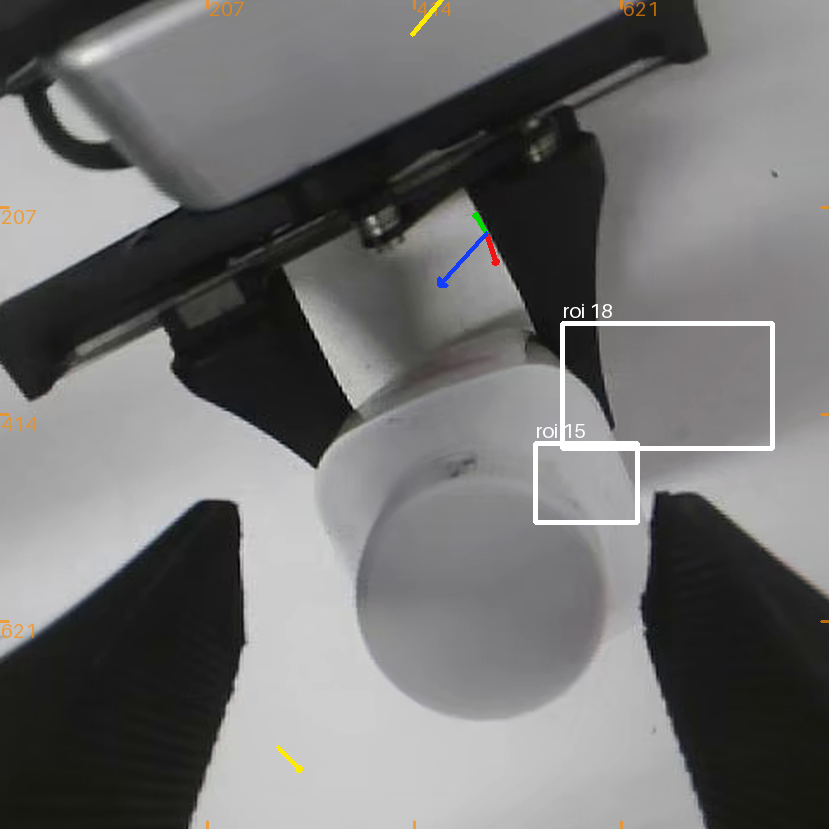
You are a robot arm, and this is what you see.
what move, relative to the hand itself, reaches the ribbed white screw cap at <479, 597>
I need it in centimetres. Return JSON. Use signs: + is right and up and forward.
{"right_cm": 0, "up_cm": -1, "forward_cm": 0}
